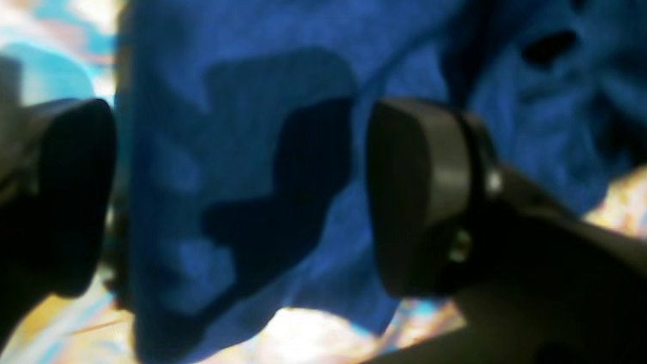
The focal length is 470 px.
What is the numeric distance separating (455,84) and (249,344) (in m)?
0.132

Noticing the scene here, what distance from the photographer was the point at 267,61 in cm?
14.4

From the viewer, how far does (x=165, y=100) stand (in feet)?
0.432

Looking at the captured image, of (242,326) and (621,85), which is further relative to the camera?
(621,85)

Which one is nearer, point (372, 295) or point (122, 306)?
point (122, 306)

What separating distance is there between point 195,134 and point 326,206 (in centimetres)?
5.9

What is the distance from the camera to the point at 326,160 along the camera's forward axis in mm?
163

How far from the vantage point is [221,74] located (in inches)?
5.41

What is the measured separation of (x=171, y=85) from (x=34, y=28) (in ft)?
0.128

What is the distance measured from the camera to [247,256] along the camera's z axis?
0.166 metres

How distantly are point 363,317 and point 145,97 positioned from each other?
0.134 m

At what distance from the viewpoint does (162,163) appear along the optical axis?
13.6 cm

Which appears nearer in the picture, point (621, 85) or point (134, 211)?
point (134, 211)

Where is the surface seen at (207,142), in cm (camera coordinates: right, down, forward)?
(-3.7, -1.3, 14.3)

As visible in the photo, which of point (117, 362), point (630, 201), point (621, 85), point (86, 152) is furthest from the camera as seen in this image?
point (630, 201)

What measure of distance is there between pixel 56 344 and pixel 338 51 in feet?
0.436

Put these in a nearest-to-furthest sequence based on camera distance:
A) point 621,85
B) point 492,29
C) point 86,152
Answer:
point 86,152 → point 492,29 → point 621,85

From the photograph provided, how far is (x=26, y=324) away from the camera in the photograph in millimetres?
131

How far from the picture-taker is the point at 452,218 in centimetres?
8.2

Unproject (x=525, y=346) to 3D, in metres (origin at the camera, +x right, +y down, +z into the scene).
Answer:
(0.031, 0.026, 0.079)

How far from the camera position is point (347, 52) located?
0.528ft

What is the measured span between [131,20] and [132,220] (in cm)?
6.0

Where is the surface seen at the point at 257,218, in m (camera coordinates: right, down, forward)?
(-0.024, 0.013, 0.165)
